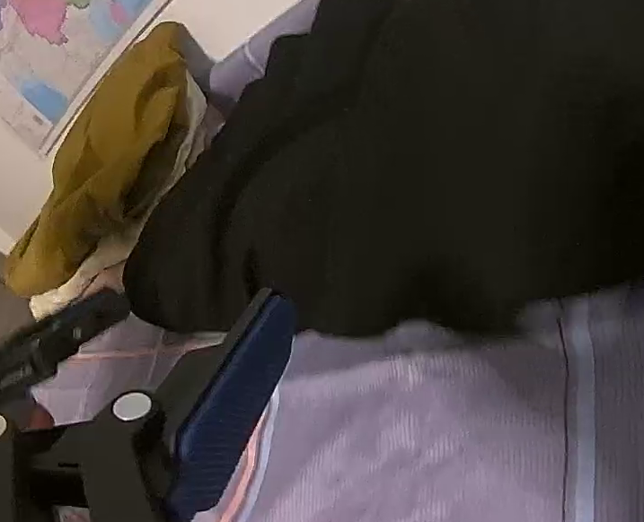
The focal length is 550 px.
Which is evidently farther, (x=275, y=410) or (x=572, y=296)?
(x=275, y=410)

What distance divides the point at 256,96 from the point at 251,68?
0.166 m

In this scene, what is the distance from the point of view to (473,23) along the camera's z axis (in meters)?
0.175

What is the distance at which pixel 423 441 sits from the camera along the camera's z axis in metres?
0.186

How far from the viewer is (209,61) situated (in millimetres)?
588

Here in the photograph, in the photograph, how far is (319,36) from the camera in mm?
312

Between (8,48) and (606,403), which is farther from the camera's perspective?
(8,48)

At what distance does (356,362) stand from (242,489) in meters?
0.092

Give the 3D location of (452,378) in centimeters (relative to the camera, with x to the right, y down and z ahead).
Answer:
(4.4, 4.2, 18.9)

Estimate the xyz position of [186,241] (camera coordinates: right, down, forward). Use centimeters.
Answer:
(-8.0, -0.9, 32.0)

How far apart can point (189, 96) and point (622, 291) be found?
1.651 ft

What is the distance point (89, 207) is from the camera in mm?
478

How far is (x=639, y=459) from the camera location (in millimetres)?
125

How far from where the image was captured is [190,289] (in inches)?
12.11

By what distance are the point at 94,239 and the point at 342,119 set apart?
0.341 meters

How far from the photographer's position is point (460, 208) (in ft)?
0.540

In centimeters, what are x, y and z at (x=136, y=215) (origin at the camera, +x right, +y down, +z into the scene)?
(-16.9, -3.3, 48.1)

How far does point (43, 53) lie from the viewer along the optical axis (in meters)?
0.652

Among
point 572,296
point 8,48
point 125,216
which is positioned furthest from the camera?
point 8,48

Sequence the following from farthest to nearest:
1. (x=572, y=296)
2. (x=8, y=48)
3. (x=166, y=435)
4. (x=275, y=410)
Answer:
(x=8, y=48) > (x=275, y=410) > (x=572, y=296) > (x=166, y=435)

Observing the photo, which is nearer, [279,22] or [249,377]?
[249,377]

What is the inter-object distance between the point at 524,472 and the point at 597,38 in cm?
13.1

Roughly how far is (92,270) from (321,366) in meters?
0.343
